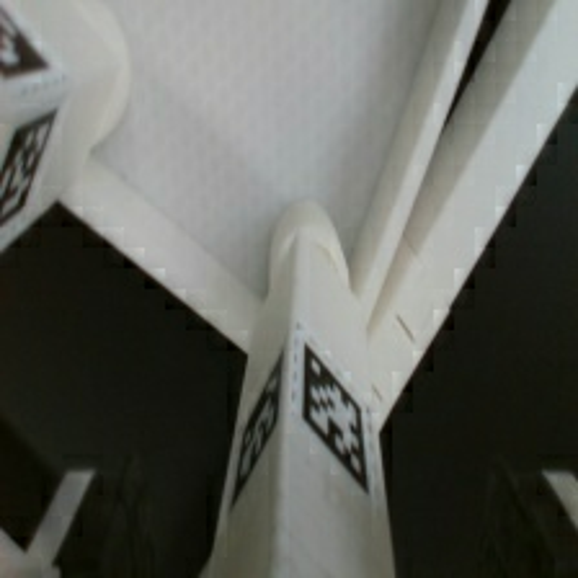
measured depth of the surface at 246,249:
191 mm
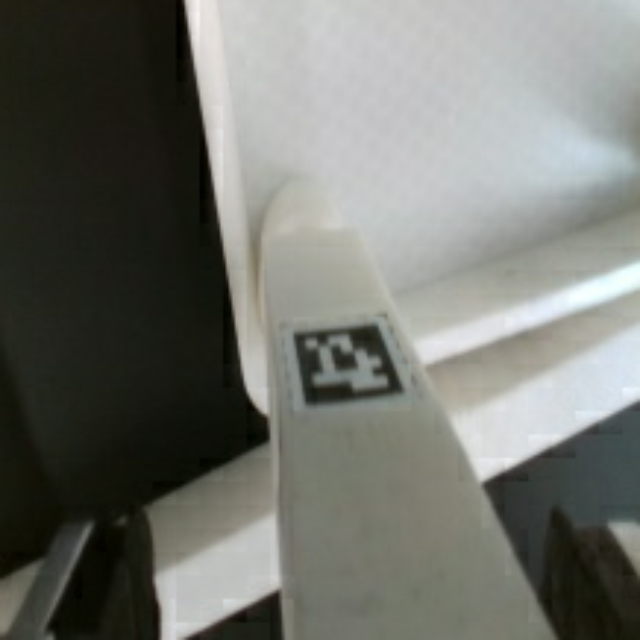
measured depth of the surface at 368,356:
101 mm
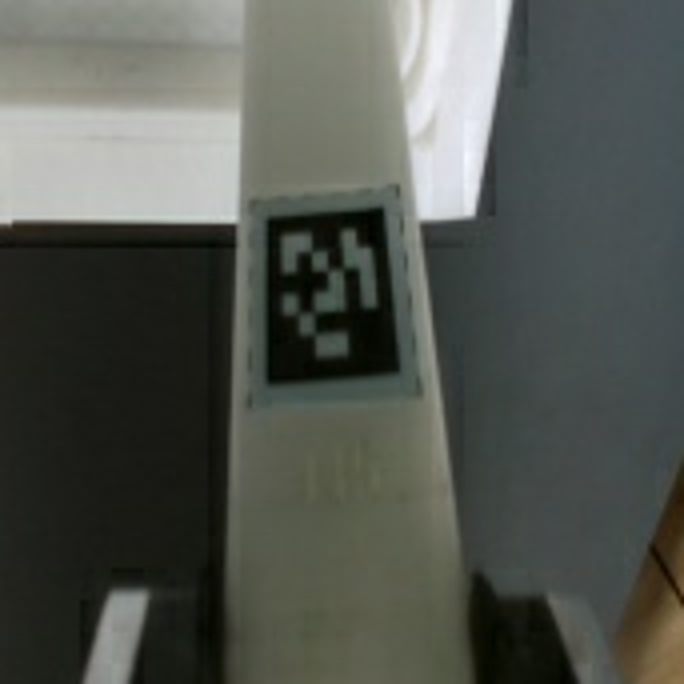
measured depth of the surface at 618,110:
269 mm
